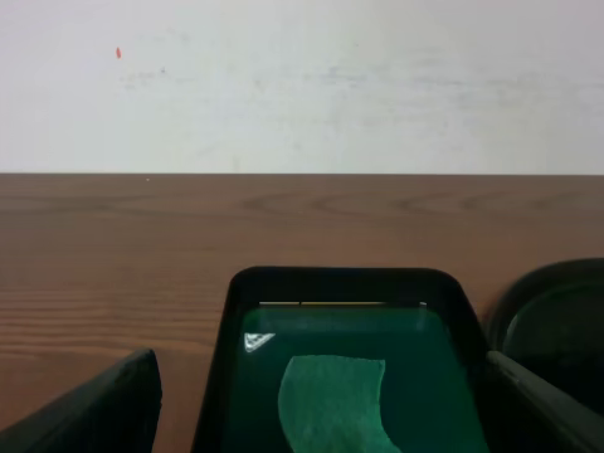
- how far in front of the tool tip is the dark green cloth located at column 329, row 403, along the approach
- about 105 millimetres
